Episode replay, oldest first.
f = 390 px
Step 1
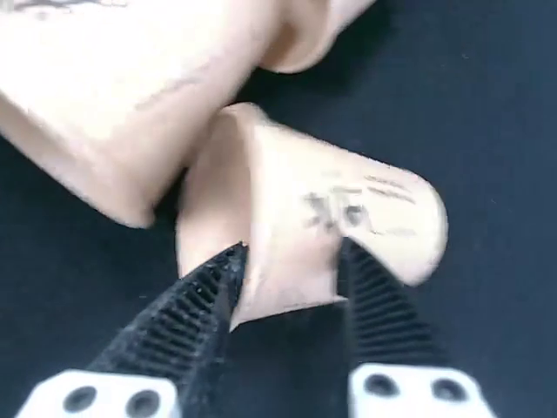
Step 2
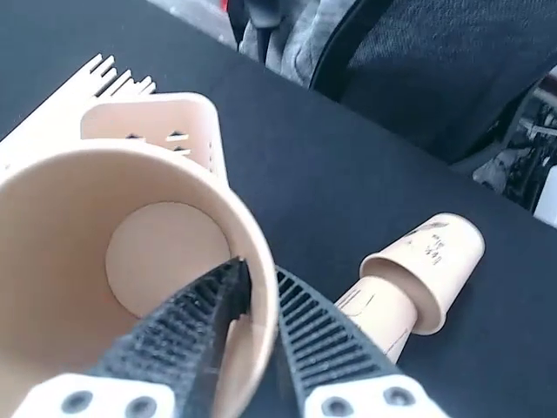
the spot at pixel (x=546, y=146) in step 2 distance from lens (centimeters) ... 108.4
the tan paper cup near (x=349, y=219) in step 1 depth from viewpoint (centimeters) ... 14.0
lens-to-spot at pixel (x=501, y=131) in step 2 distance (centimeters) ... 71.6
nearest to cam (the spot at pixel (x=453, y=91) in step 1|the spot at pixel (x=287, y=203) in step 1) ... spot at pixel (x=287, y=203) in step 1
